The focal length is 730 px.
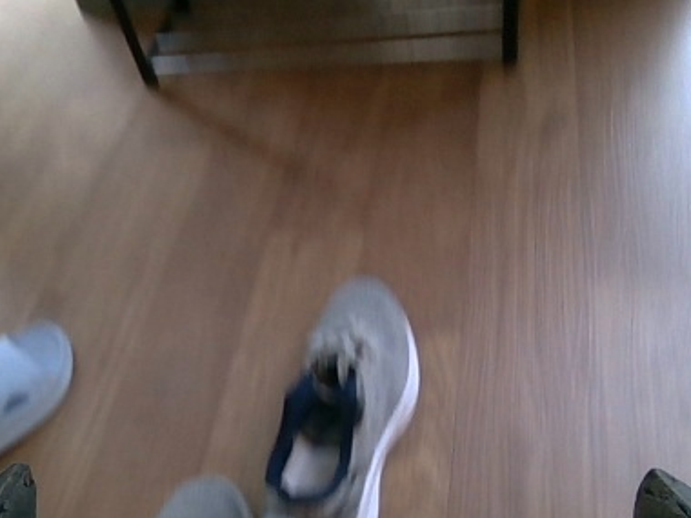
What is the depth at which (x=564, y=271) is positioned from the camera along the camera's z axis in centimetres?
69.1

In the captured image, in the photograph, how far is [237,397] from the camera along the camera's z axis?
642 mm

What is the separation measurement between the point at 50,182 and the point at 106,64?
0.28m

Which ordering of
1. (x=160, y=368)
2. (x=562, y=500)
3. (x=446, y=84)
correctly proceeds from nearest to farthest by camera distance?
(x=562, y=500) < (x=160, y=368) < (x=446, y=84)

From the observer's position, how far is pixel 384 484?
0.56m

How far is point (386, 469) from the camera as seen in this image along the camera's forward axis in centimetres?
57.2

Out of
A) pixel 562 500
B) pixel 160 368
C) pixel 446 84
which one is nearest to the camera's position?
pixel 562 500

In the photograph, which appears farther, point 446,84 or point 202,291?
point 446,84

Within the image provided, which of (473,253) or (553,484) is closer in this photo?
(553,484)

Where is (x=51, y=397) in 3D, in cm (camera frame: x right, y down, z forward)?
(-27.9, 13.1, 65.7)

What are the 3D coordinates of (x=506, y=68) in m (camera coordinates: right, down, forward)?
(0.193, -0.229, 0.923)

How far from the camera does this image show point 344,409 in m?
0.53

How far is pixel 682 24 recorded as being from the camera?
939mm

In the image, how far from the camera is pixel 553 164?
787 mm

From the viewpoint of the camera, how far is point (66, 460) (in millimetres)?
623

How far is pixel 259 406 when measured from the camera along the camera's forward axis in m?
0.63

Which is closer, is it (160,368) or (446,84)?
(160,368)

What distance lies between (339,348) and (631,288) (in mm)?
281

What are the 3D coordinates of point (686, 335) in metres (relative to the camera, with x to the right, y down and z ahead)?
(0.285, 0.065, 0.631)

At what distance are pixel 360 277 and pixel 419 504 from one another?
23.6 centimetres

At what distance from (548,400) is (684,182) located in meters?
0.29

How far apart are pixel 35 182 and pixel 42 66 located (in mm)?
307

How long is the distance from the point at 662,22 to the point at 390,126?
0.37 m
